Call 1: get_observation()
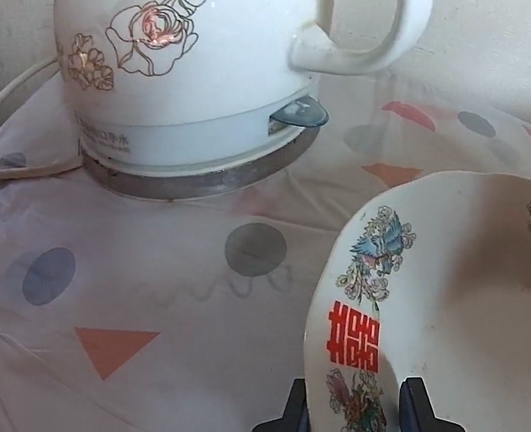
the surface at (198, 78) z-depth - 155 millimeters.
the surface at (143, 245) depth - 179 millimeters.
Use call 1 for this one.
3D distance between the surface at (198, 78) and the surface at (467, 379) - 164 millimeters.
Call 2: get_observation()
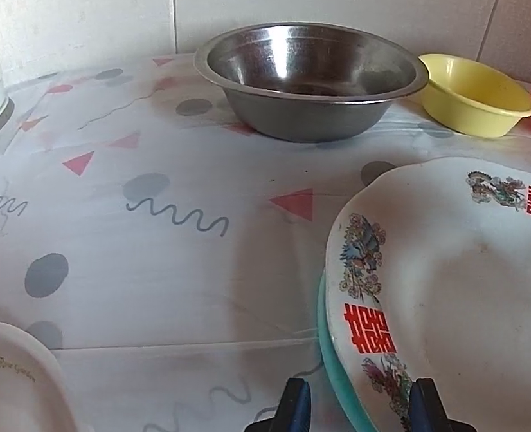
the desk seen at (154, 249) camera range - 212 millimeters.
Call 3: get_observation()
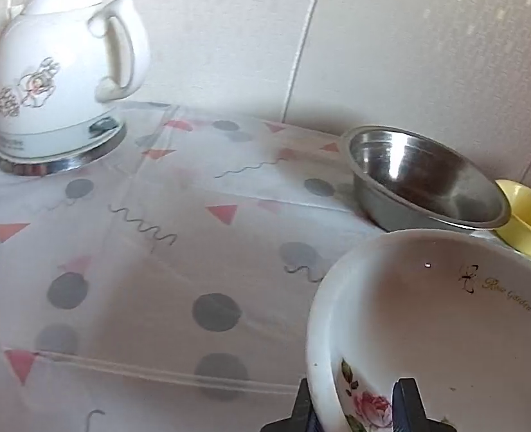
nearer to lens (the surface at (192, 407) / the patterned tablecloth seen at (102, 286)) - The surface at (192, 407).
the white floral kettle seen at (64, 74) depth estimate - 302 millimeters.
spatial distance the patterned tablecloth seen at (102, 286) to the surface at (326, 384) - 195 millimeters.
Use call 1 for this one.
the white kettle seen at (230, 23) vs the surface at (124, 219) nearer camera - The white kettle seen at (230, 23).
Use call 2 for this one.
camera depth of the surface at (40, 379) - 140 millimeters.
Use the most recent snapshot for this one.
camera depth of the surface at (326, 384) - 99 millimeters.
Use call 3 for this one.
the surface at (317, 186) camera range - 388 millimeters.
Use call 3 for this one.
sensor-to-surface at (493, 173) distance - 541 millimeters.
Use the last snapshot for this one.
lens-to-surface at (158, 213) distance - 315 millimeters.
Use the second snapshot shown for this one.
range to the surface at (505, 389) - 135 millimeters.
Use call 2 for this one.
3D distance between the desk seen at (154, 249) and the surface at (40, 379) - 94 millimeters.
